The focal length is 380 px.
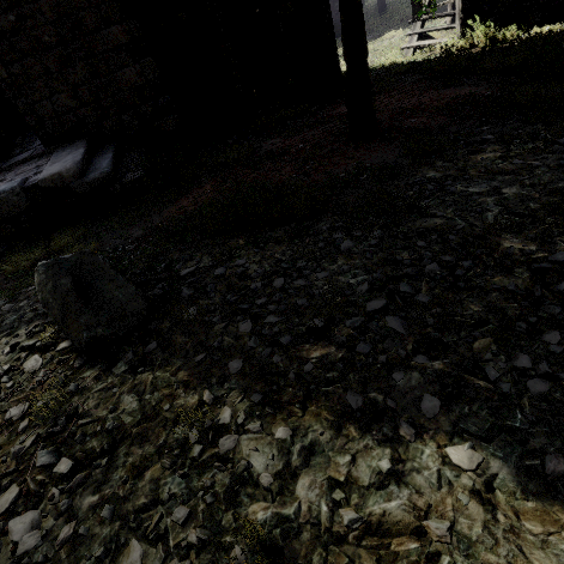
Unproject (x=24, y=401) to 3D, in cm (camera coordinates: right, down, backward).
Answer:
(-238, 110, -349)

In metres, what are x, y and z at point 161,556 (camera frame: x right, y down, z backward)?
(-0.67, 1.52, -2.14)

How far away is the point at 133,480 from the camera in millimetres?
2580

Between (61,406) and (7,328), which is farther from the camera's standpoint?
(7,328)

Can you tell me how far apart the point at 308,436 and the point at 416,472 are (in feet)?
2.21

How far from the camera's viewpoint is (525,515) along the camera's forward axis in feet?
6.37

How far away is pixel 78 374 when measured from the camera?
3642 millimetres

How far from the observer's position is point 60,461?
2810 millimetres

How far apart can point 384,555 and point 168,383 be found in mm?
2024

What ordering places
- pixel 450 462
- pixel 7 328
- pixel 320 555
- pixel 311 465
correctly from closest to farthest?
1. pixel 320 555
2. pixel 450 462
3. pixel 311 465
4. pixel 7 328

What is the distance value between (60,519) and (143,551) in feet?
2.39

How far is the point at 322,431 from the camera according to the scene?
2.52m

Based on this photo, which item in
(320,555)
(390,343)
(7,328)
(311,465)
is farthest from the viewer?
(7,328)

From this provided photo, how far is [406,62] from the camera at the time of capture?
38.8 ft

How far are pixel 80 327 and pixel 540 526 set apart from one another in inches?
146

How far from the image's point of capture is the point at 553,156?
4.77m

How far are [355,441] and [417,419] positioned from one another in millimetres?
416

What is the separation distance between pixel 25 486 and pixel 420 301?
3.33 metres

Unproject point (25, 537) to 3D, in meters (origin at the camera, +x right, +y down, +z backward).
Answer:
(-1.62, 1.61, -2.40)

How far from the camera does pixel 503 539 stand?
188 cm

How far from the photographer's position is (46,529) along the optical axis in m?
2.42

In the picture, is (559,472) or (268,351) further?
(268,351)

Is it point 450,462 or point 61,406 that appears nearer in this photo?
point 450,462
